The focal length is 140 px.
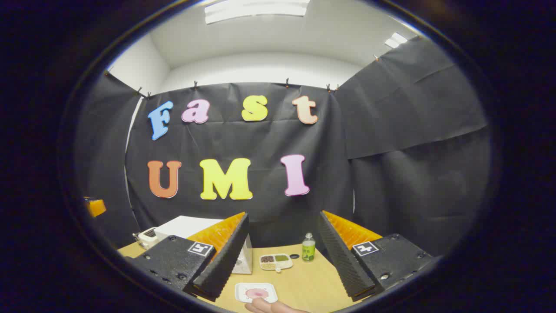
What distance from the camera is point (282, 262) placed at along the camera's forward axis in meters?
0.53

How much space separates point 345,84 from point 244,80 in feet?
2.94

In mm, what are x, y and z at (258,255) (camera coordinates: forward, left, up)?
(611, 118, -625)

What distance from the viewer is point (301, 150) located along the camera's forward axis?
3.188ft

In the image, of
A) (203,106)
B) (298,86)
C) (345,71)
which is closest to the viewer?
(203,106)

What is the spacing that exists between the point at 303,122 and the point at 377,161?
2.033ft

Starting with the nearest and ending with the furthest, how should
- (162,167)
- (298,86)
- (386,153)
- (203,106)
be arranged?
(386,153) < (162,167) < (203,106) < (298,86)

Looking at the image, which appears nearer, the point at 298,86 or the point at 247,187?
the point at 247,187

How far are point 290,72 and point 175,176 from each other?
4.815ft

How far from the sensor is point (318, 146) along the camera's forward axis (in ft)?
3.22

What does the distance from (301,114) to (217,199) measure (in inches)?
36.95

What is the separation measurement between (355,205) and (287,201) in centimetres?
51.8

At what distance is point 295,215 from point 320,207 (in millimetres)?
200

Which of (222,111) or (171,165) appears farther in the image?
(222,111)

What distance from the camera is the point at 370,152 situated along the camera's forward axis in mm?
767

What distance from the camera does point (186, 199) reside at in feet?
2.58

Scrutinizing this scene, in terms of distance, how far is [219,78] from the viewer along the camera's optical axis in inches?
38.66

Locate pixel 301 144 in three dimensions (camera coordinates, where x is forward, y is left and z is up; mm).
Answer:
(985, -161, 127)

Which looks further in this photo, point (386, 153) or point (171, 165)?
point (171, 165)

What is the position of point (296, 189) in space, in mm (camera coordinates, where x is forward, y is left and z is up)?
(924, -121, -232)

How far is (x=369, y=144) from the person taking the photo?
77.5cm

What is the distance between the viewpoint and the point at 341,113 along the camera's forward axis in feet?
3.41

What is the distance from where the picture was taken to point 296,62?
1189mm
